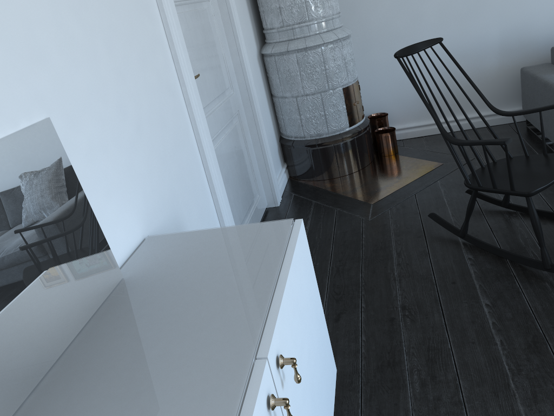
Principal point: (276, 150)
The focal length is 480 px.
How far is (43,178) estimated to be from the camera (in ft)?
3.89

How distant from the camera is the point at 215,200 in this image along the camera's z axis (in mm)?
2301

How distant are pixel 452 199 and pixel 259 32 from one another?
1925mm

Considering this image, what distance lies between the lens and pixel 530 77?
348 centimetres

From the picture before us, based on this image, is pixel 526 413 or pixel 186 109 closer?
pixel 526 413

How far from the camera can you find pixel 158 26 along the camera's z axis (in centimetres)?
200

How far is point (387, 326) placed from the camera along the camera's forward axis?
2.03 metres

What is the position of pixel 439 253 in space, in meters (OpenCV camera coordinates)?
(0.83, 0.52, 2.45)

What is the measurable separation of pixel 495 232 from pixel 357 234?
29.1 inches

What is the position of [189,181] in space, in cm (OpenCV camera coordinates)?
(-38, 13, 207)

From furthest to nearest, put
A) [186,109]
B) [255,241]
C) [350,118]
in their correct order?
[255,241], [350,118], [186,109]

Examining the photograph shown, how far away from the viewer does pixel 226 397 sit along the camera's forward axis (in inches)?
340

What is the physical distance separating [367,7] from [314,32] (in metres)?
0.73

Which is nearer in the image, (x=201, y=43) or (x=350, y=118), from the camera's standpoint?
(x=201, y=43)

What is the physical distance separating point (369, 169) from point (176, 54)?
2.07 metres

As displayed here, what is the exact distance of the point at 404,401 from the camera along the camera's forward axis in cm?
166

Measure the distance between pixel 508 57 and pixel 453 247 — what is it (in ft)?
6.81

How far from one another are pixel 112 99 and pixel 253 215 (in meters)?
1.65

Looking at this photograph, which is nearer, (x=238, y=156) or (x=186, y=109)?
(x=186, y=109)

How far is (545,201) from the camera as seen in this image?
2717 mm

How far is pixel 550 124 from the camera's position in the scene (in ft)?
10.5

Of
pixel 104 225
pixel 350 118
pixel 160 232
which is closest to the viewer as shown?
pixel 104 225

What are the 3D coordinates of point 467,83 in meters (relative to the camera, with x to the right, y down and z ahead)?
(1.58, -0.56, 3.95)
